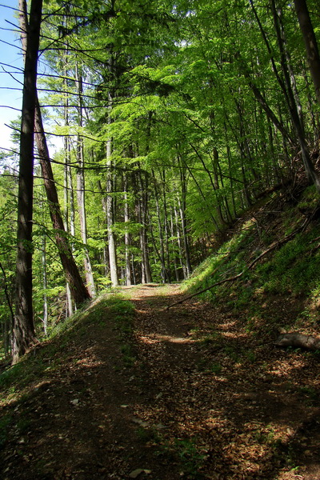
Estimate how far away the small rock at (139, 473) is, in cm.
257.0
